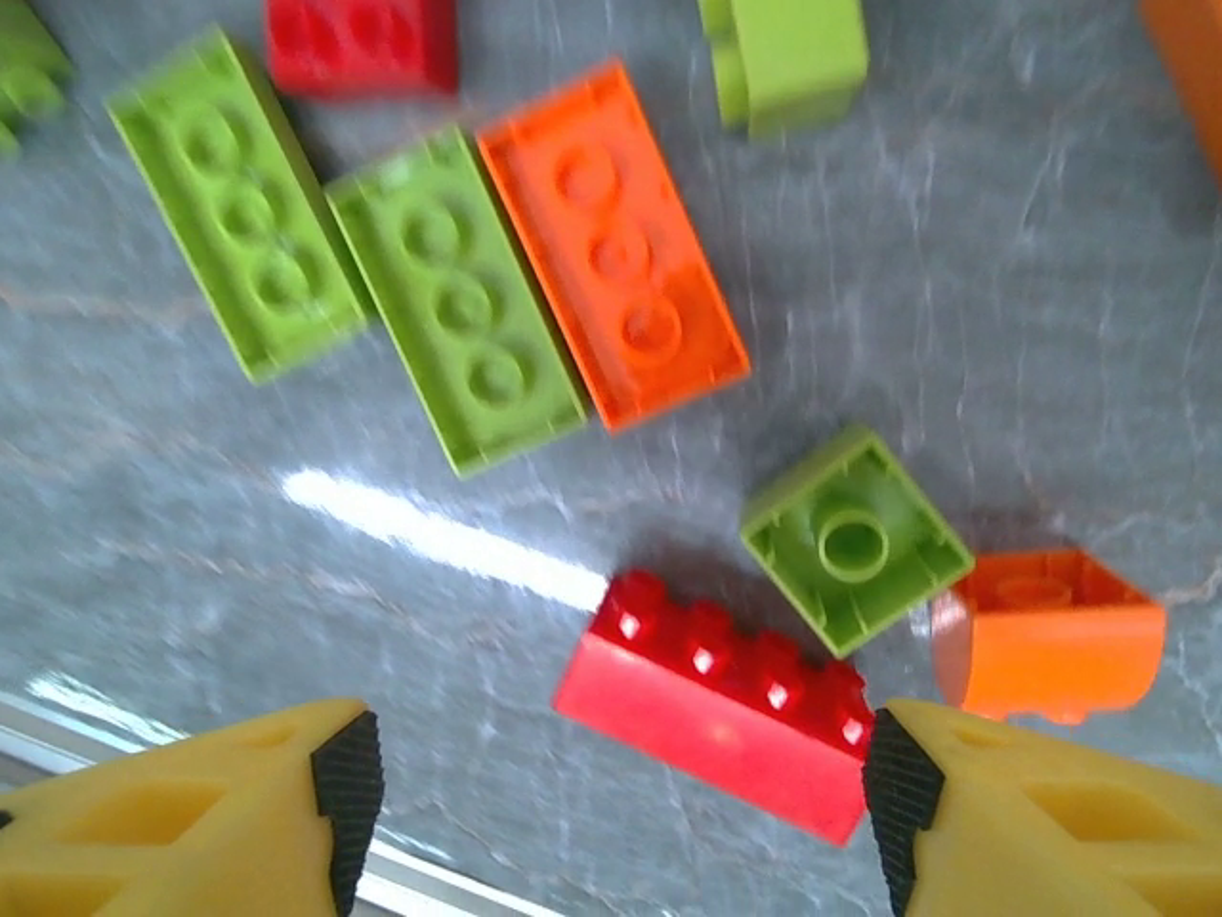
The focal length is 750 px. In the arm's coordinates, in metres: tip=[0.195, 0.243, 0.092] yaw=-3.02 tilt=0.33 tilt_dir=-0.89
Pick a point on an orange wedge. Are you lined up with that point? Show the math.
Orange wedge: pixel (1051, 633)
Going straight down, the gripper lands at: (682, 548)
Error right in the image ≈ 0.068 m
Error up in the image ≈ -0.003 m
Image right, in the arm's axes = (cos(yaw), sin(yaw)) = (cos(-3.02), sin(-3.02)) = (-0.993, -0.121)
Image up, in the arm's axes = (-sin(yaw), cos(yaw)) = (0.121, -0.993)
Move = error right × image right + error up × image up = 0.068 × (-0.993, -0.121) + (-0.003) × (0.121, -0.993) = (-0.068, -0.005) m
Goal = tip + move = (0.195, 0.243) + (-0.068, -0.005) = (0.127, 0.238) m
Length of the move = √((-0.068)² + (-0.005)²) = 0.068 m
Lined up (within 0.02 m)? 0.068 ≥ 0.02, so no
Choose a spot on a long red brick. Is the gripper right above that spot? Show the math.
Long red brick: pixel (726, 705)
Going straight down, the gripper lands at: (682, 548)
Error right in the image ≈ 0.011 m
Error up in the image ≈ -0.022 m
Image right, in the arm's axes = (cos(yaw), sin(yaw)) = (cos(-3.02), sin(-3.02)) = (-0.993, -0.121)
Image up, in the arm's axes = (-sin(yaw), cos(yaw)) = (0.121, -0.993)
Move = error right × image right + error up × image up = 0.011 × (-0.993, -0.121) + (-0.022) × (0.121, -0.993) = (-0.014, 0.021) m
Goal = tip + move = (0.195, 0.243) + (-0.014, 0.021) = (0.181, 0.264) m
Length of the move = √((-0.014)² + 0.021²) = 0.025 m
Lined up (within 0.02 m)? 0.025 ≥ 0.02, so no
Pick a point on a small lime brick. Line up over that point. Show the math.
Small lime brick: pixel (854, 541)
Going straight down, the gripper lands at: (682, 548)
Error right in the image ≈ 0.035 m
Error up in the image ≈ 0.008 m
Image right, in the arm's axes = (cos(yaw), sin(yaw)) = (cos(-3.02), sin(-3.02)) = (-0.993, -0.121)
Image up, in the arm's axes = (-sin(yaw), cos(yaw)) = (0.121, -0.993)
Move = error right × image right + error up × image up = 0.035 × (-0.993, -0.121) + 0.008 × (0.121, -0.993) = (-0.034, -0.012) m
Goal = tip + move = (0.195, 0.243) + (-0.034, -0.012) = (0.161, 0.231) m
Length of the move = √((-0.034)² + (-0.012)²) = 0.036 m
Lined up to begin with (within 0.02 m)? 0.036 ≥ 0.02, so no
